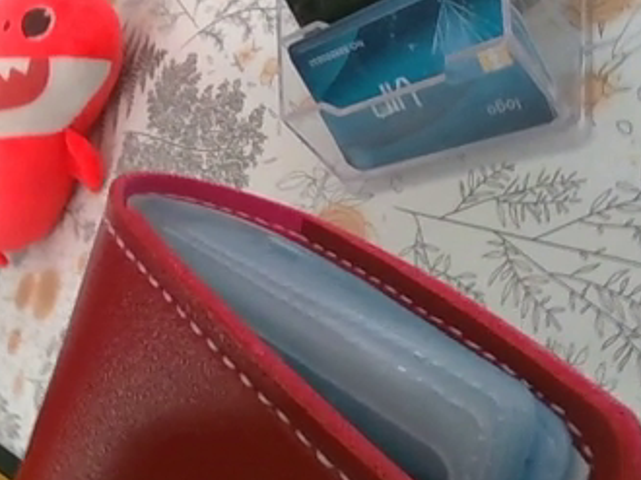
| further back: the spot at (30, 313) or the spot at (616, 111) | the spot at (30, 313) |
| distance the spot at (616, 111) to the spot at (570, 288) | 5.9 cm |
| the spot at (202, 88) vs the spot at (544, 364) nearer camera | the spot at (544, 364) |
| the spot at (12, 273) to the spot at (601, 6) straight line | 47.8 cm |
